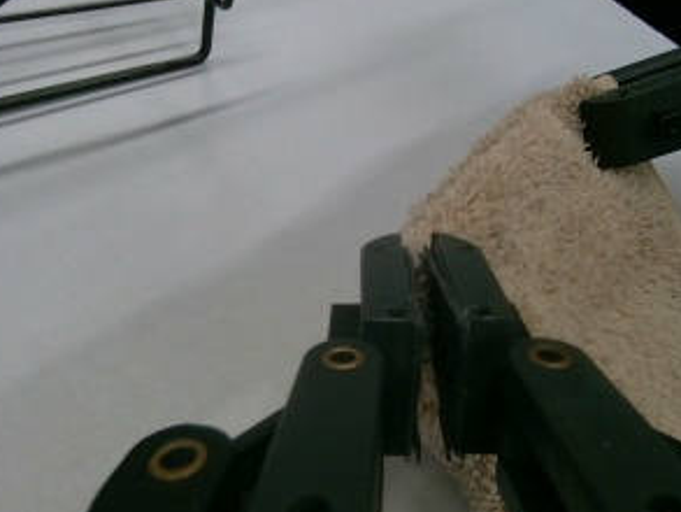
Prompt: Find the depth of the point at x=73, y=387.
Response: 13.0 centimetres.

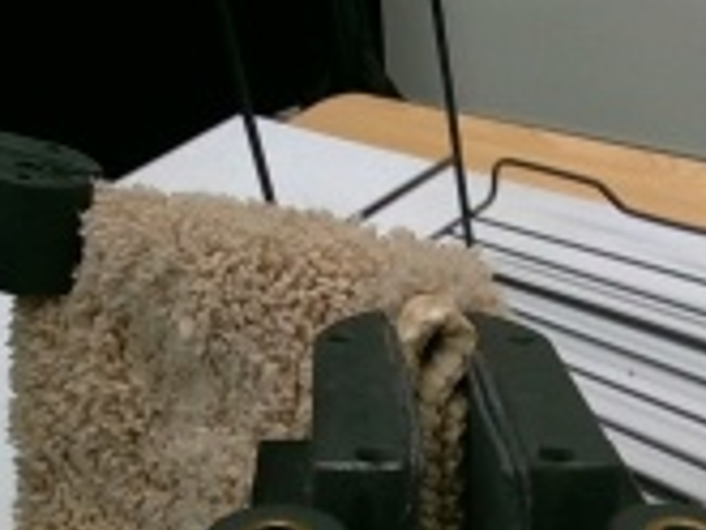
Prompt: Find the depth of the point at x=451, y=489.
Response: 9.3 centimetres.

